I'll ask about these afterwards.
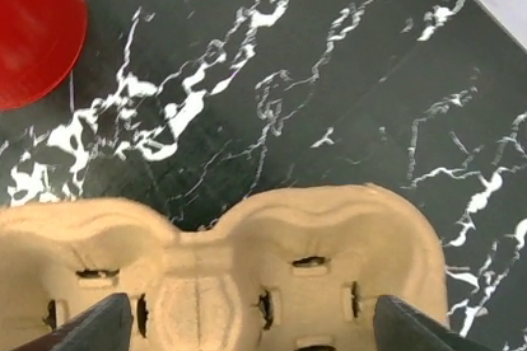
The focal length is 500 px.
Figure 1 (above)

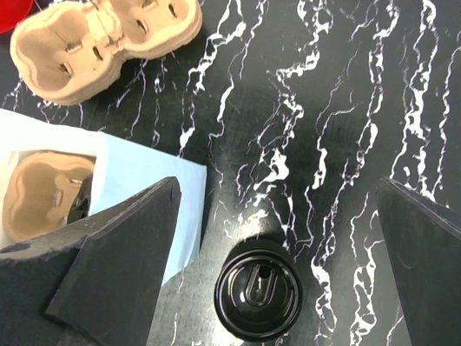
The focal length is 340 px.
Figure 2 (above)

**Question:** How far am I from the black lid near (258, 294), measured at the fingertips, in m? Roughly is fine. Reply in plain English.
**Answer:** It's 0.24 m.

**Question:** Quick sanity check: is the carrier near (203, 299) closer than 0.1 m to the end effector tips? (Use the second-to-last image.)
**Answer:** Yep.

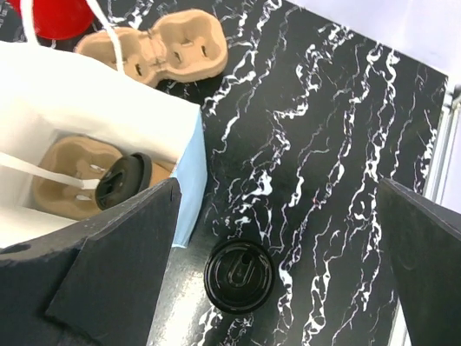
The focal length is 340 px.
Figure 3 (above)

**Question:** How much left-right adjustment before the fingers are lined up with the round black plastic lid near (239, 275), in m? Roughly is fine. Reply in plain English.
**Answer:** Roughly 0.05 m to the left.

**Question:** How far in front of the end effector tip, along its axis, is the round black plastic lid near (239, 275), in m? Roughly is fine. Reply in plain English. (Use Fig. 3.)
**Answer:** That'd be 0.07 m.

